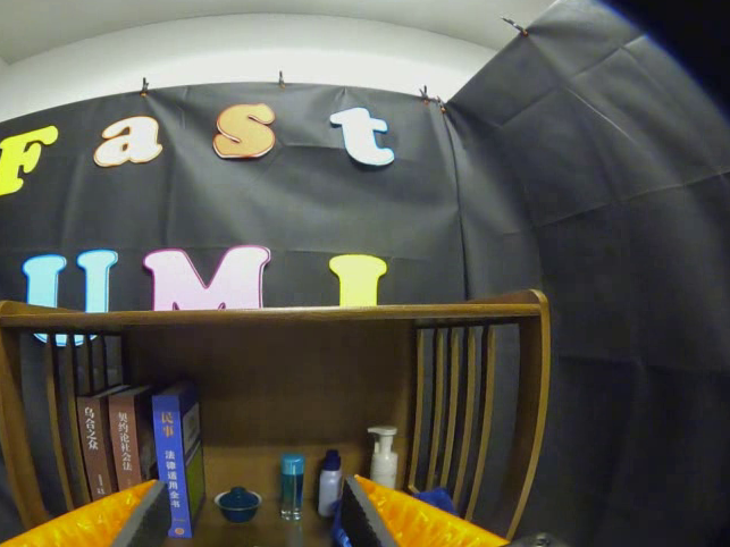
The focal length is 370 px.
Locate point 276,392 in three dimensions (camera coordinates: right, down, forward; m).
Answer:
(-0.145, 0.230, 0.585)

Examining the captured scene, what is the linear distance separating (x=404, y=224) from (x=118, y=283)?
83.6 centimetres

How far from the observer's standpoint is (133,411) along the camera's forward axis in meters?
0.371

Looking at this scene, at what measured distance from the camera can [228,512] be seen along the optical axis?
0.419 meters

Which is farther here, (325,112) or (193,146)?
(325,112)

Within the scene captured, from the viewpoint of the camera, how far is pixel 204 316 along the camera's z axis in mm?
272

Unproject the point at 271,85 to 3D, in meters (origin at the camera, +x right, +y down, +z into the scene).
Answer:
(-0.266, -0.790, 1.156)

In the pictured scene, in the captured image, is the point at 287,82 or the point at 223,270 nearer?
the point at 223,270

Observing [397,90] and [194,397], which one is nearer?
[194,397]

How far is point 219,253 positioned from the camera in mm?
936

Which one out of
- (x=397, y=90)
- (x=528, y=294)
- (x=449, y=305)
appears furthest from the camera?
(x=397, y=90)

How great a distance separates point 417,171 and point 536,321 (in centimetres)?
92.3

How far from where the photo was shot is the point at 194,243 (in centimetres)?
92.6

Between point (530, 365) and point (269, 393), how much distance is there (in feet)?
1.399

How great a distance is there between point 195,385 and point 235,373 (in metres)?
0.073

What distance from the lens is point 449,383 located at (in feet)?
1.754

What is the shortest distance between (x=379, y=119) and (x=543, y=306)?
108.0 cm

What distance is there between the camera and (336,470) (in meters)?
0.501

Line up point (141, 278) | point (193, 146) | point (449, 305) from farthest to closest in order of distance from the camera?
point (193, 146), point (141, 278), point (449, 305)

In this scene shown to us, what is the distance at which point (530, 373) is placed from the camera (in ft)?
1.160

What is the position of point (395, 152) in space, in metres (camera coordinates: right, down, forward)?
(0.123, -0.457, 1.178)

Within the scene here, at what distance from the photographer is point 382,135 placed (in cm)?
118.8

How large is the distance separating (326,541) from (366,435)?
0.237 meters
